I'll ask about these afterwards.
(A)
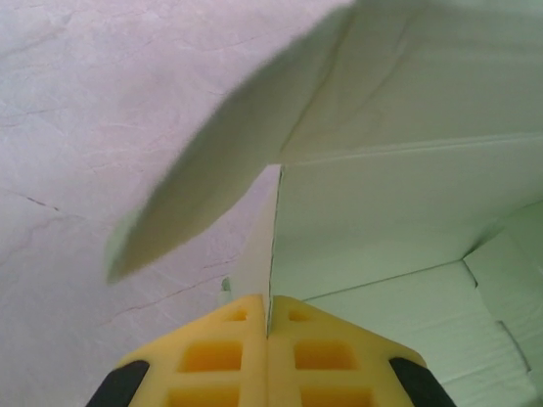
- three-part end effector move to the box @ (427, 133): Right 0.047 m, then up 0.033 m, then forward 0.039 m
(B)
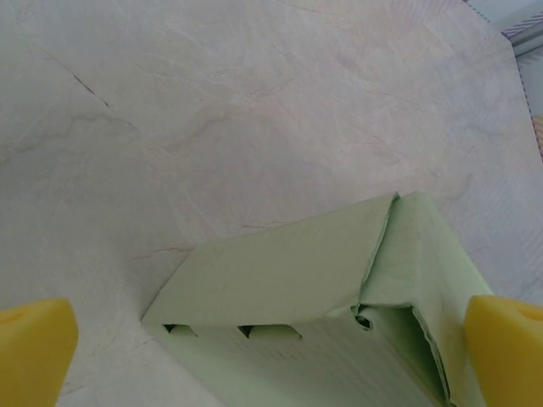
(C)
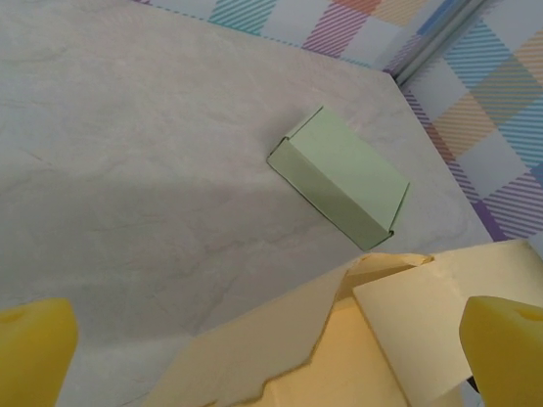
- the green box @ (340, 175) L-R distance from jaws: Right 0.081 m
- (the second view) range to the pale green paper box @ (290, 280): 0.099 m
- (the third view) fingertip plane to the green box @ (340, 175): 0.298 m
